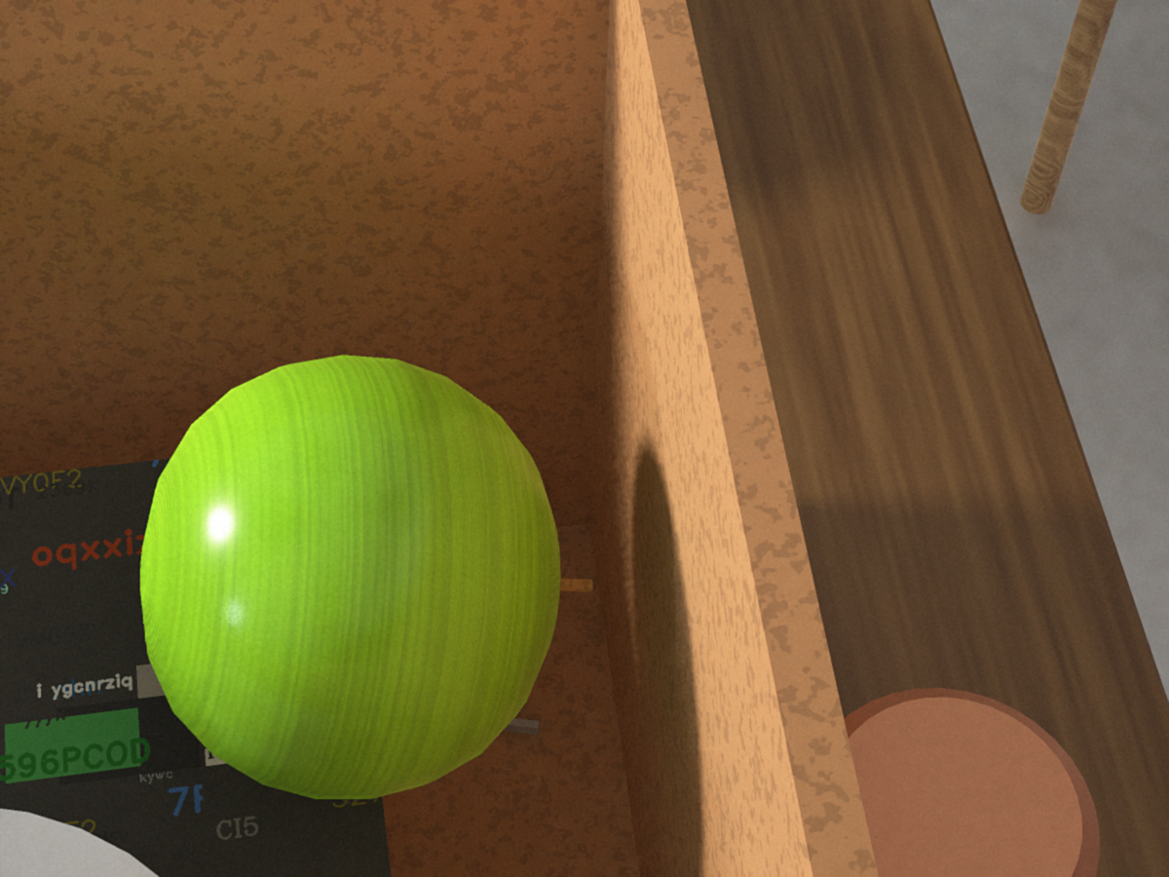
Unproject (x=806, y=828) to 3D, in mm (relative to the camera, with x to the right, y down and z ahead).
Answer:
(28, 49, 243)

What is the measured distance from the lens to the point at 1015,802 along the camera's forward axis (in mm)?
339

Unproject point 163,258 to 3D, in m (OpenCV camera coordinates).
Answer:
(-0.092, -0.039, 0.418)

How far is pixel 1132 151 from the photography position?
1.704 meters

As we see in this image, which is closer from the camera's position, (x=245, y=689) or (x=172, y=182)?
(x=245, y=689)

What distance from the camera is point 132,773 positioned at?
1.265ft

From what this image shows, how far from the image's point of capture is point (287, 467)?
1.078 feet

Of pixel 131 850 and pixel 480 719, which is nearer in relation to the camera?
pixel 480 719

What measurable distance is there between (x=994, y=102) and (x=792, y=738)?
1.563 meters

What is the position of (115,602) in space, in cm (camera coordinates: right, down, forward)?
(-9.8, 3.4, 40.2)

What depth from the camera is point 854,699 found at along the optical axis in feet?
1.641

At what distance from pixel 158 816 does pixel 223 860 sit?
0.016m

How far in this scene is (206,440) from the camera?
34.1 centimetres

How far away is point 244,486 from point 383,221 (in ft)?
0.344

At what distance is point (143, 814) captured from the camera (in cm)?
38.2

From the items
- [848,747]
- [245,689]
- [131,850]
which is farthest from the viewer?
[131,850]

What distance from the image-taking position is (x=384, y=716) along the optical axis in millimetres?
330

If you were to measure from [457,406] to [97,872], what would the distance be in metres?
0.101

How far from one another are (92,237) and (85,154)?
25 mm

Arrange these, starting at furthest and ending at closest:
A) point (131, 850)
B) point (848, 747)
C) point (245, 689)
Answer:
point (131, 850) > point (245, 689) > point (848, 747)

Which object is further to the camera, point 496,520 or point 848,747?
point 496,520

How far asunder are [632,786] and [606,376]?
10.2 cm

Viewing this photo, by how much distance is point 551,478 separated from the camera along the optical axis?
0.506 metres
